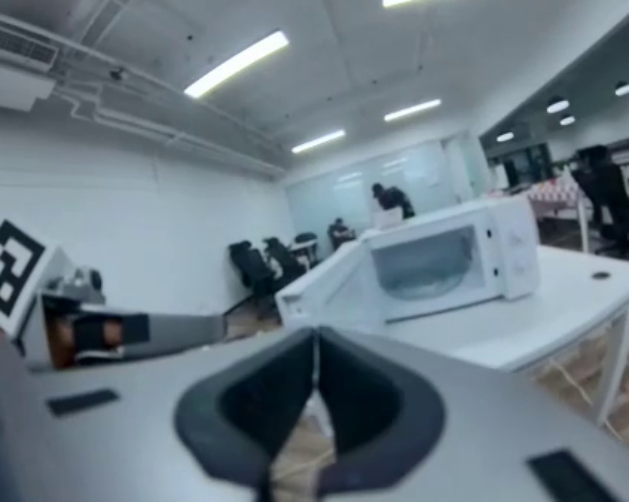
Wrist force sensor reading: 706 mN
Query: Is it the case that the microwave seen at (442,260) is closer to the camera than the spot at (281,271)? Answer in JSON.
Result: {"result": true}
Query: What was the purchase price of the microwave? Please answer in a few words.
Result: The photo cannot tell.
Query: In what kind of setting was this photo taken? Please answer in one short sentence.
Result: The photo was taken in an indoor office or workshop space with white walls and ceiling lights.
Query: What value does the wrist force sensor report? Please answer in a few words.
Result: 706 mN
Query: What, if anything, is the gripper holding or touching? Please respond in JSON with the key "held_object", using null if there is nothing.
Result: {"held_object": null}
